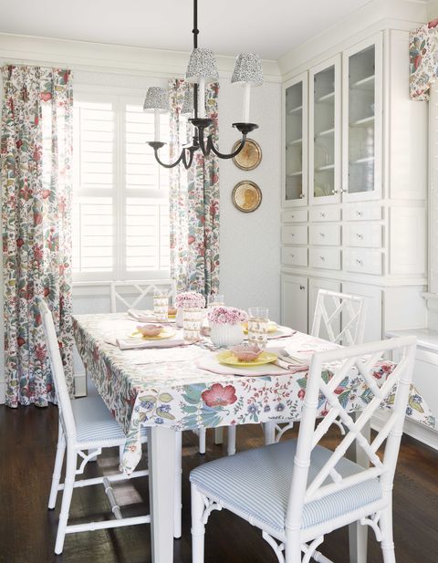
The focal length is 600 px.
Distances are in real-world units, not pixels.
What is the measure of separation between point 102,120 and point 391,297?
2.46 metres

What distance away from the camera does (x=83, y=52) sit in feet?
14.3

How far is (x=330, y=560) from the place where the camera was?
2.24m

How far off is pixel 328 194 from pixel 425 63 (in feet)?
3.57

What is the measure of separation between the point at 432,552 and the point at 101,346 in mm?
1552

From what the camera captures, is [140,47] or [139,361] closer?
[139,361]

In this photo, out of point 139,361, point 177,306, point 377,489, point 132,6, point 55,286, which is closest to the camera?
point 377,489

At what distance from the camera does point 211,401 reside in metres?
1.92

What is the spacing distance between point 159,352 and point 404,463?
63.2 inches

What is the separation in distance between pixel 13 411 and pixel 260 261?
222 centimetres

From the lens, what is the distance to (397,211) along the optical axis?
11.9 ft

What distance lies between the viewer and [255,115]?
15.9 feet

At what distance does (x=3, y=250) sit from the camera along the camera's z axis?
4.25 meters

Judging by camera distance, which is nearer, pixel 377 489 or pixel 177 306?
pixel 377 489

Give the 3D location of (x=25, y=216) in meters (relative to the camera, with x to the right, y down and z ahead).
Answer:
(-1.38, -0.46, 4.26)

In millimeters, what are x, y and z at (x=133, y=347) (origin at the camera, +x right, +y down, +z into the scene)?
(-352, 271, 2465)

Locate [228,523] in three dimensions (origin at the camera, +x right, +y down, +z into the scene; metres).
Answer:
(0.04, 1.04, 2.57)

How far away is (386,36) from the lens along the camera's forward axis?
355cm

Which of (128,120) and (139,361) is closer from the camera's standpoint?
(139,361)

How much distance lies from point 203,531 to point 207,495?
0.14m

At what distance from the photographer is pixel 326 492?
1.69m

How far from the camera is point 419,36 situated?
3496 mm

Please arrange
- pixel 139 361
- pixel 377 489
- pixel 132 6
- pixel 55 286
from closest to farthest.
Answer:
pixel 377 489, pixel 139 361, pixel 132 6, pixel 55 286
